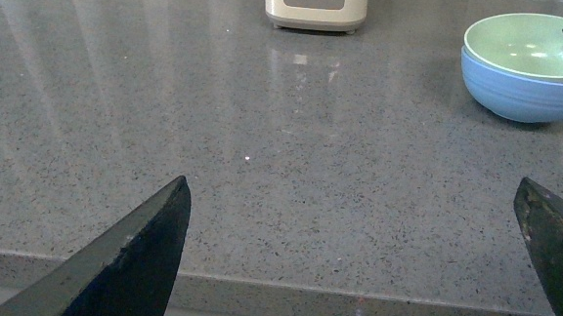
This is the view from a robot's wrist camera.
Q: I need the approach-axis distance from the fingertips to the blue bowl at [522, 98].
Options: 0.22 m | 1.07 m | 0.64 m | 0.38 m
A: 0.22 m
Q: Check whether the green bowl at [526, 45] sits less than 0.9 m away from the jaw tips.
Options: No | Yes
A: Yes
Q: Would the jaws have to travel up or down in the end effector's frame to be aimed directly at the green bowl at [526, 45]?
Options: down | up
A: down
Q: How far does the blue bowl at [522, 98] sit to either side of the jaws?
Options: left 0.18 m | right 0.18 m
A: right 0.18 m
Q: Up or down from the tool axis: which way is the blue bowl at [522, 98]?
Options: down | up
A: down
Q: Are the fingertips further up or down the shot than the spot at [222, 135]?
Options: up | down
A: down
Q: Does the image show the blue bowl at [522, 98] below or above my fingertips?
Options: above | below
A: above
